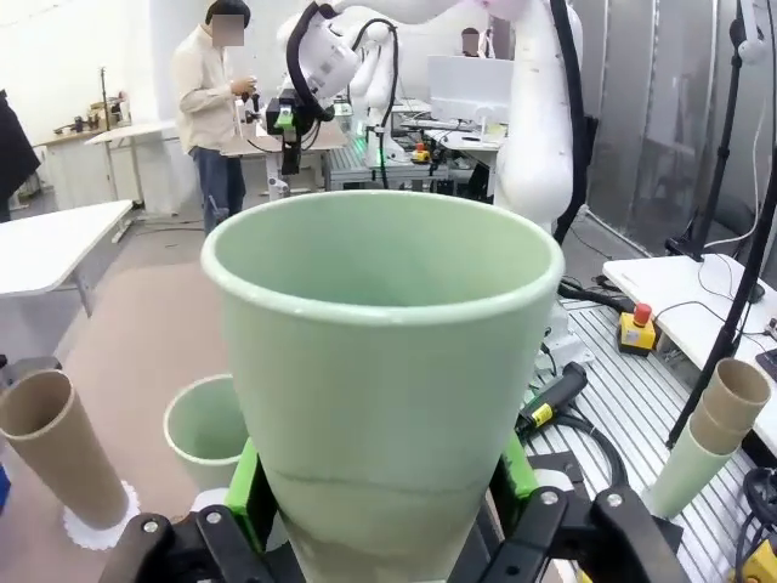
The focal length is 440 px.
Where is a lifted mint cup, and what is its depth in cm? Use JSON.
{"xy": [383, 364], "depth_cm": 6.7}
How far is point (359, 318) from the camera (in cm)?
6.3
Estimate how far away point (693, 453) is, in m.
0.436
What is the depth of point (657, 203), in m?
2.908
